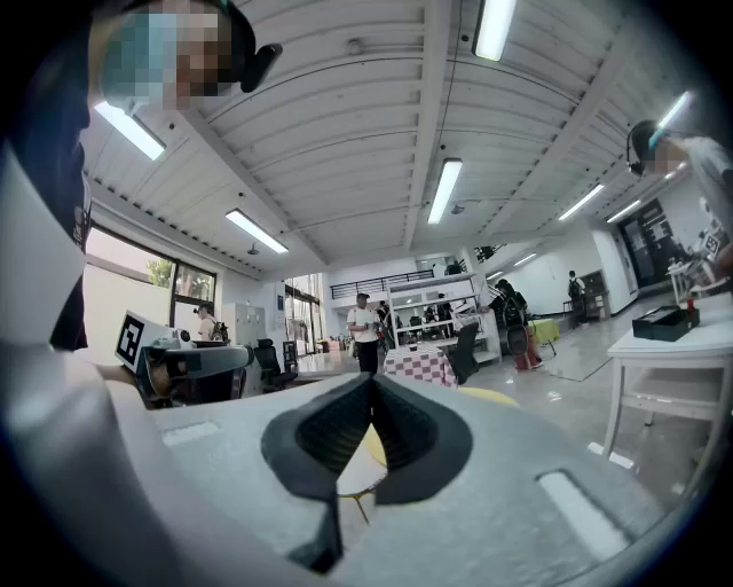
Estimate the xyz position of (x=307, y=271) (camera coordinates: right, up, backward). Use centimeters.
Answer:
(-159.2, 47.4, -424.0)

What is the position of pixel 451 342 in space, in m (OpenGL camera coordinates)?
(1.524, -0.979, -2.984)

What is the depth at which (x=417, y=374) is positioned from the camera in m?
1.643

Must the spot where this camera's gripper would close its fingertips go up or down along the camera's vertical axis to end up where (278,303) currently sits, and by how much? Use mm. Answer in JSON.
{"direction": "down", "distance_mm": 319}

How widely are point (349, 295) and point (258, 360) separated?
2811 millimetres

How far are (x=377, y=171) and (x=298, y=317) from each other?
4214 mm

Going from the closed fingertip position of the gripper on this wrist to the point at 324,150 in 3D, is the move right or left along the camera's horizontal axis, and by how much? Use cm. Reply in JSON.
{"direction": "left", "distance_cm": 48.4}

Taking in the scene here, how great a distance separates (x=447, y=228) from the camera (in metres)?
3.520

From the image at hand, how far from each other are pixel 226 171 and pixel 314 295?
3.895 metres

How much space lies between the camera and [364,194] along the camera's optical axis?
2.322m

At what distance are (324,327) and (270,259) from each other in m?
2.331

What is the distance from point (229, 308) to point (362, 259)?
311.4 cm

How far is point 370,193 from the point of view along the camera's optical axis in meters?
2.311

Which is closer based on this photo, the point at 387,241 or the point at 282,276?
the point at 387,241

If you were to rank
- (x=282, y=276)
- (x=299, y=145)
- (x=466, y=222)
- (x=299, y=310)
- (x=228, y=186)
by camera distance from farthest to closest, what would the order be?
(x=299, y=310), (x=282, y=276), (x=466, y=222), (x=228, y=186), (x=299, y=145)

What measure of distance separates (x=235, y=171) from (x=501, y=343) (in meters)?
5.266

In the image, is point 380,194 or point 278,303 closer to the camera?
point 380,194

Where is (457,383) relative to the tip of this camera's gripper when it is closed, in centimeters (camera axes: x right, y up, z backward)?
(89.1, -89.6, -141.4)

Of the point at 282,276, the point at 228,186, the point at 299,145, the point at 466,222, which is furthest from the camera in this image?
the point at 282,276

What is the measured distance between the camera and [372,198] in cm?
242.8

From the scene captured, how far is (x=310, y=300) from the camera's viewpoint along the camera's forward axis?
15.977 ft

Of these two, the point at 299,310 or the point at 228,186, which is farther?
the point at 299,310

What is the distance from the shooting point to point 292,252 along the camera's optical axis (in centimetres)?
364.0

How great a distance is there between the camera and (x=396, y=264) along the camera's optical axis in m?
4.908

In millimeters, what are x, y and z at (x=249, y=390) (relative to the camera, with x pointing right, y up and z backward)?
(-2376, -1976, -2711)

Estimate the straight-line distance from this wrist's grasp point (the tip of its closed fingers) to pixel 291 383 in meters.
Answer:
4.028

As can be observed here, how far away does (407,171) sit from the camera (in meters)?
1.969
